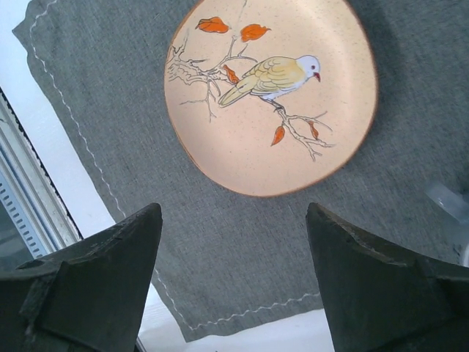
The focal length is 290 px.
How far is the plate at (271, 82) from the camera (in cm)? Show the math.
Real span ≈ 20.1 cm
Edge pixels: (165, 98), (376, 98)
Span in the image = 376 - 165 = 211 px
Distance from the camera = focal length × real span / span in the image = 290 × 20.1 / 211 = 27.6 cm
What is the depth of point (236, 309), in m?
0.374
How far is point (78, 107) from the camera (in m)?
0.374
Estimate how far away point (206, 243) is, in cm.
36.2
